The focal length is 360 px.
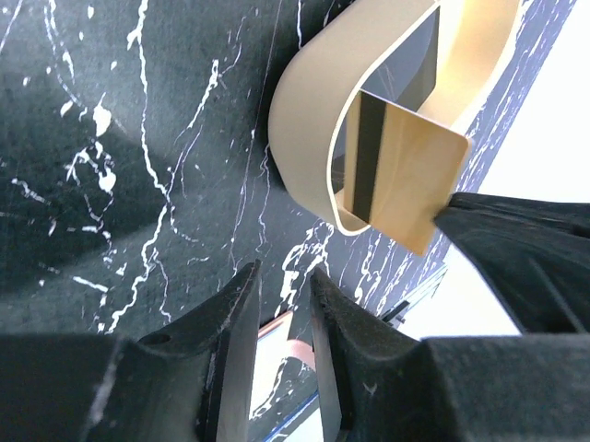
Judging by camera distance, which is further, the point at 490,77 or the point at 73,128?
the point at 490,77

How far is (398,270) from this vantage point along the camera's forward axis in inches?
19.61

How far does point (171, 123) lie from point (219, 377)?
101 mm

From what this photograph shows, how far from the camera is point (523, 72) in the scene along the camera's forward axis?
0.48 m

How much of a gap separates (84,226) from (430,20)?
9.09 inches

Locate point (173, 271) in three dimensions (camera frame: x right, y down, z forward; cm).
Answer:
(-5.5, 2.3, 17.4)

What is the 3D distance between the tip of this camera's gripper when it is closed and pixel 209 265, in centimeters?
5.8

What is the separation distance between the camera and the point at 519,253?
0.458 ft

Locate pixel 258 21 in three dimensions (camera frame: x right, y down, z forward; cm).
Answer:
(-1.2, -8.0, 14.2)

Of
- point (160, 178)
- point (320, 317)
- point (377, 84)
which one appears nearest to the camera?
point (320, 317)

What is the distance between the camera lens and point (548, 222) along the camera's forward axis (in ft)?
0.46

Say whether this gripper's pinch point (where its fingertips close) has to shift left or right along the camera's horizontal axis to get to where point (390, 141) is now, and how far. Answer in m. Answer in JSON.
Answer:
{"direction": "right", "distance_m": 0.048}

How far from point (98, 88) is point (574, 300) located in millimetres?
188

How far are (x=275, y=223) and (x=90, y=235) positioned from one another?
107mm

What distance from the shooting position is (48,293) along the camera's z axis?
131mm

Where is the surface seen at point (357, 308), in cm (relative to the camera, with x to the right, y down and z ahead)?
(1.8, 2.2, 9.4)

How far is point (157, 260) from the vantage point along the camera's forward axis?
0.16 meters

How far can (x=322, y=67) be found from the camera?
0.14 metres

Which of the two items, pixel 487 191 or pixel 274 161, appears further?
pixel 487 191

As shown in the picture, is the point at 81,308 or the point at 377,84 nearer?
the point at 81,308

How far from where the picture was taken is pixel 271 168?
0.627ft

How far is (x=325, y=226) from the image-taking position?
270mm

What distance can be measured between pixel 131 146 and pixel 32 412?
4.44 inches

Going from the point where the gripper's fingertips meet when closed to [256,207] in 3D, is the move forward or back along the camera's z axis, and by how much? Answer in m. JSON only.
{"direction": "forward", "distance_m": 0.049}

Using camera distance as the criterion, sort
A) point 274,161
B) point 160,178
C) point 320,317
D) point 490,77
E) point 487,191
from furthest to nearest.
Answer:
point 487,191 > point 490,77 > point 274,161 > point 160,178 > point 320,317

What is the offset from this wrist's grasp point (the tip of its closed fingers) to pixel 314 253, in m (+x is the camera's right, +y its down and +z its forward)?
(0.022, 0.004, 0.130)

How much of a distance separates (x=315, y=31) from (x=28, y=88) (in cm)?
12.1
